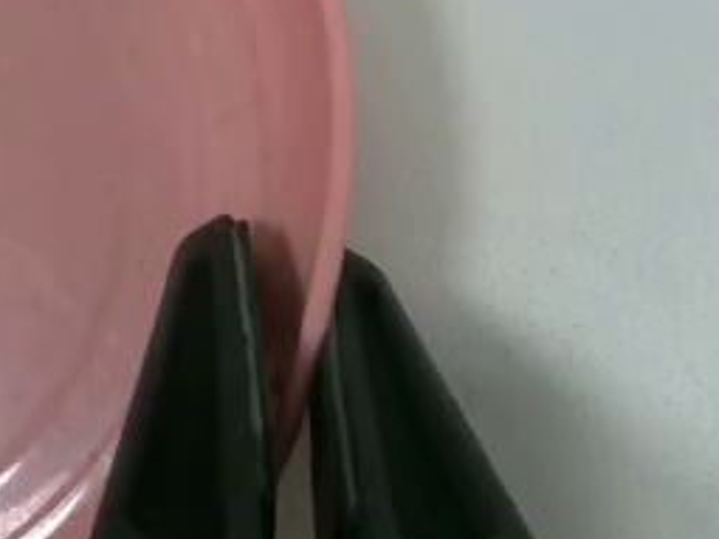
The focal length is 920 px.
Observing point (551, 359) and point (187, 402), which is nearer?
point (187, 402)

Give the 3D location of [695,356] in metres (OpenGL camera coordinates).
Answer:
(0.042, -0.011, -0.126)

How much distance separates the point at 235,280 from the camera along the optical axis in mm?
108

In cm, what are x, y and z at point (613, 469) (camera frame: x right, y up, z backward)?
(3.2, -2.6, -12.4)

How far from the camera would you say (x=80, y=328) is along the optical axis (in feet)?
0.429

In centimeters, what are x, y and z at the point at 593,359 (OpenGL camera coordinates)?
(3.0, -1.2, -12.6)

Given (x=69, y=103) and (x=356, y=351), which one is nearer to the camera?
(x=356, y=351)

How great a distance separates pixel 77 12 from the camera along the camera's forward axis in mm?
140

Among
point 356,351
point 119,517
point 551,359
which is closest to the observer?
point 119,517

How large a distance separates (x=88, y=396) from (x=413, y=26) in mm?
70

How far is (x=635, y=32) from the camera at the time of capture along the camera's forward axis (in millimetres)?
133

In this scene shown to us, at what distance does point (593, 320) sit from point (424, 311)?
0.022m

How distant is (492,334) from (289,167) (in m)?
0.035

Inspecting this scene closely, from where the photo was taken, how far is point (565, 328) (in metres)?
0.127

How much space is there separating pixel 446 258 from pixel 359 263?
2.0 centimetres

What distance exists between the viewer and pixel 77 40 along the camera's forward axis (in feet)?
0.456

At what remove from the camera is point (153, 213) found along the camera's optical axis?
0.437 feet

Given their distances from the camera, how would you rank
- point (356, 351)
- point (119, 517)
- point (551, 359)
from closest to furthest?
1. point (119, 517)
2. point (356, 351)
3. point (551, 359)

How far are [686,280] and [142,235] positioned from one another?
0.074 m

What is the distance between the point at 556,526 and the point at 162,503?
0.061 metres

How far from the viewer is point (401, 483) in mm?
86

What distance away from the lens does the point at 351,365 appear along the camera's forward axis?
98mm
